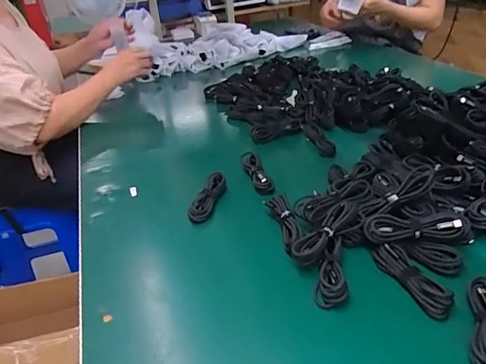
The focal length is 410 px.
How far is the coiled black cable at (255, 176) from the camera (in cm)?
68.3
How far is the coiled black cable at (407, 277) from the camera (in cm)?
46.0
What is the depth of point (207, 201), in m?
0.610
